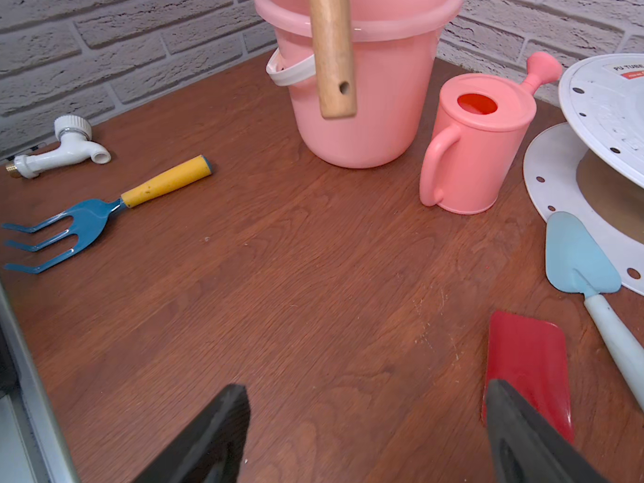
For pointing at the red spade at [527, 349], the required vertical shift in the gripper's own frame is down.
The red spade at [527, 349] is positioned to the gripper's right.
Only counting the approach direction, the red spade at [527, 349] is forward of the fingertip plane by 13.6 cm.
